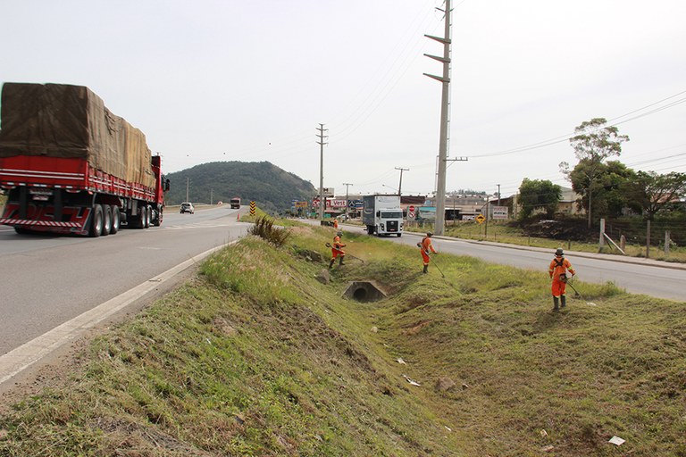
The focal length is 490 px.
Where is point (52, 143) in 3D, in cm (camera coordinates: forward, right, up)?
(1503, -894, 262)

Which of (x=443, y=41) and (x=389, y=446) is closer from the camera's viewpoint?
(x=389, y=446)

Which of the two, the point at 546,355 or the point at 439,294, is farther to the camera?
the point at 439,294

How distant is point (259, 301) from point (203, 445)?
4471 mm

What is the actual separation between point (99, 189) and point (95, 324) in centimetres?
1309

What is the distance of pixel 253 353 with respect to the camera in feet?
17.1

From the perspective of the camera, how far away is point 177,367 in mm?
3965

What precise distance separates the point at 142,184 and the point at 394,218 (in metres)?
24.1

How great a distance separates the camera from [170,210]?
72.4m

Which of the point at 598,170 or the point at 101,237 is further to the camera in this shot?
the point at 598,170

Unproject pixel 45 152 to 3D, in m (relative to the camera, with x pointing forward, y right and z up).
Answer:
(14.96, -9.12, 2.34)

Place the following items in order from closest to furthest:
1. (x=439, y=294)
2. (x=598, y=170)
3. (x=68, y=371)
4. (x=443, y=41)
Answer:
1. (x=68, y=371)
2. (x=439, y=294)
3. (x=443, y=41)
4. (x=598, y=170)

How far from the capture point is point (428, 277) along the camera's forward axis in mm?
15047

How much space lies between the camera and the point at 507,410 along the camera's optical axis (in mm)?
7258

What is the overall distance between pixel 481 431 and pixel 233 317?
3.81 m

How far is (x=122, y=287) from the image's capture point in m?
7.28

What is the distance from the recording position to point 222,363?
452 centimetres

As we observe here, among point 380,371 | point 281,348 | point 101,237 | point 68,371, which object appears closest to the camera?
point 68,371

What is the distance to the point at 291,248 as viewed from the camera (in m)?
19.6

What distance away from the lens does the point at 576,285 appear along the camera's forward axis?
11242 mm

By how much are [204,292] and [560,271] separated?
21.3ft

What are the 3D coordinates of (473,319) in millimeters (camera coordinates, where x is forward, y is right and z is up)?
(10414, 2788, -1951)

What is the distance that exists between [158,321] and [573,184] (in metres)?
59.8
